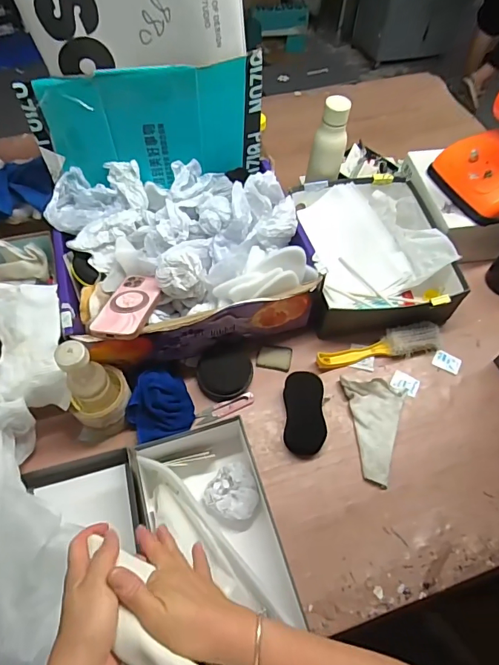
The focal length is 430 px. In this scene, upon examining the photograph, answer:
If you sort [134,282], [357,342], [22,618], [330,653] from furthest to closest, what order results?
1. [357,342]
2. [134,282]
3. [22,618]
4. [330,653]

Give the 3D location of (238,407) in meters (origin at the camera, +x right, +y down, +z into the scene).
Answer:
(-0.019, 0.124, 0.717)

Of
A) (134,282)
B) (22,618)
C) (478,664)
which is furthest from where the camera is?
(478,664)

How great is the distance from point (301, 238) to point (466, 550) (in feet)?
1.709

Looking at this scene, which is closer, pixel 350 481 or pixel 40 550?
pixel 40 550

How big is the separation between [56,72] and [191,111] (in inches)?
7.65

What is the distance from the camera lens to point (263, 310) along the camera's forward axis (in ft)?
2.275

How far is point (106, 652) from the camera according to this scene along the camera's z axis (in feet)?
1.134

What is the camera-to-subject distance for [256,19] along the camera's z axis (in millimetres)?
2406

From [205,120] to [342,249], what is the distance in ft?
1.142

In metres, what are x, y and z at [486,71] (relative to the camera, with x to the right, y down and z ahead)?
(1.149, -1.266, 2.097)

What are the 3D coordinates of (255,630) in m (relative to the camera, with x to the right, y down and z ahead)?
(0.005, 0.242, 0.352)

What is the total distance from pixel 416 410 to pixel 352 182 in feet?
1.512

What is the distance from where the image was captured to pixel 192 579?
0.405m

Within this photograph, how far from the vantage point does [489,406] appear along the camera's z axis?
2.405ft

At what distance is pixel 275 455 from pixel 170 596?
332 millimetres

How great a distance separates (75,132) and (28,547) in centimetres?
59.1

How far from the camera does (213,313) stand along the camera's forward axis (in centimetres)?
65.5

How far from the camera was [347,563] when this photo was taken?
0.607 meters

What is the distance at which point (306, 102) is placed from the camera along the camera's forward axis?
1.201m

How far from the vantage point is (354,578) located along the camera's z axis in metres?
0.592

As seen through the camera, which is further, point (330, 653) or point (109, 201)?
point (109, 201)

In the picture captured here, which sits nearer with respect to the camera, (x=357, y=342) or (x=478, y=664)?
(x=357, y=342)
